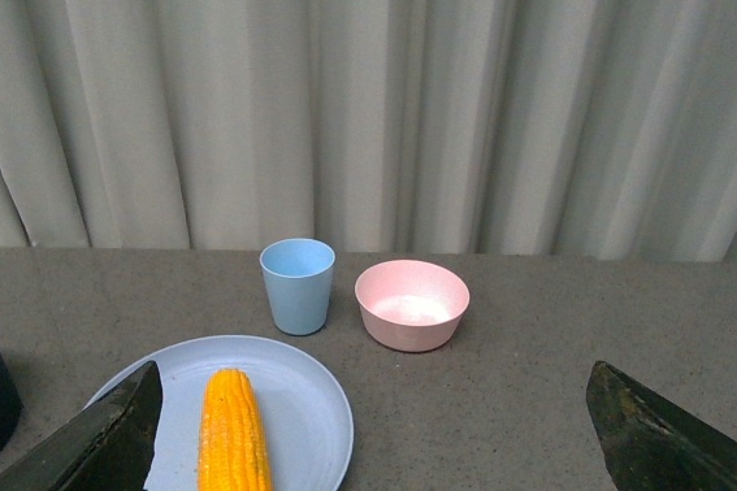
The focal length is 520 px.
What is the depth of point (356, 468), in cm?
41.2
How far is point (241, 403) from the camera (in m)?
0.41
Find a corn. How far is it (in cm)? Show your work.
Pixel: (233, 461)
Edge pixels: (198, 463), (269, 463)
Size in pixels = 269 - 198 = 71 px
Real size ≈ 5.0 cm
Depth = focal length · real size / size in pixels = 520 · 5.0 / 71 = 36.6 cm
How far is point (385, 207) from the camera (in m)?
0.69
